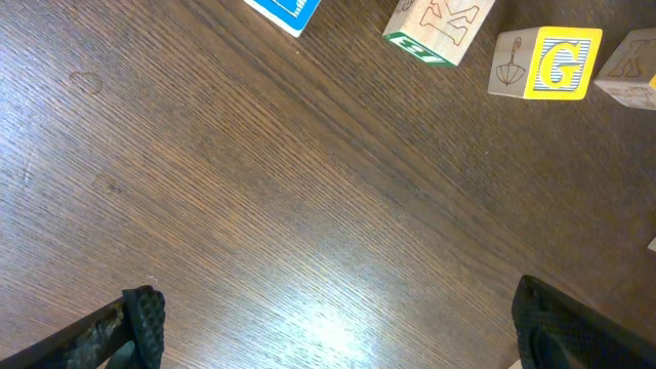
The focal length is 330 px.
sideways move needed to align with the block located at (545,55)? (Unit: mm) 96 millimeters right.
How far must I push the gripper forward so the fingertips line up with the block located at (545,55)? (Unit: mm) 85 millimeters.
